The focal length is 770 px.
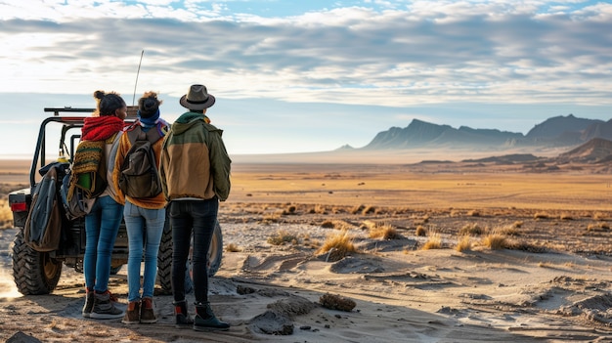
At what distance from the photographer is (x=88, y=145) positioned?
7.00 meters

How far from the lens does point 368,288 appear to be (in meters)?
10.4

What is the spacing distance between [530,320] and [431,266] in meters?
4.67

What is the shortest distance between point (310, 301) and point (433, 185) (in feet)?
224

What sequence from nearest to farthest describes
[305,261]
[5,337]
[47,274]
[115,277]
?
[5,337], [47,274], [115,277], [305,261]

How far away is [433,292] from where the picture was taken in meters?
10.3

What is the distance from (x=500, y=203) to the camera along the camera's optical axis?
43.1m

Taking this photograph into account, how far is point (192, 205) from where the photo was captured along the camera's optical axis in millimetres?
6379

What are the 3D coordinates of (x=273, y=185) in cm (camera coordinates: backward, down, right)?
(-7669, 136, -326)

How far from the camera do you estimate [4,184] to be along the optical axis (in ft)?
216

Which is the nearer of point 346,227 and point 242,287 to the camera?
point 242,287

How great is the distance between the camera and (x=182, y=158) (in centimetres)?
639

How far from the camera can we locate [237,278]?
35.7 ft

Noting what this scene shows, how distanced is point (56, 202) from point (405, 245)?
1001cm

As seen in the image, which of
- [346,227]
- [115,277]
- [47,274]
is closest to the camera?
[47,274]

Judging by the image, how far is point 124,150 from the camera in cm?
684

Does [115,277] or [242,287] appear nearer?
[242,287]

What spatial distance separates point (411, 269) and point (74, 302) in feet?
20.8

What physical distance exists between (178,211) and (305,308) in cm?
201

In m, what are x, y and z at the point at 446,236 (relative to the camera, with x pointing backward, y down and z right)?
(-20.19, 1.72, 3.68)

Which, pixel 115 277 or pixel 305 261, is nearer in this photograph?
pixel 115 277

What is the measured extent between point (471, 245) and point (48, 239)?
33.0 feet

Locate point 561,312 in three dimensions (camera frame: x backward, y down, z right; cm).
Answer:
(-885, 162, 294)
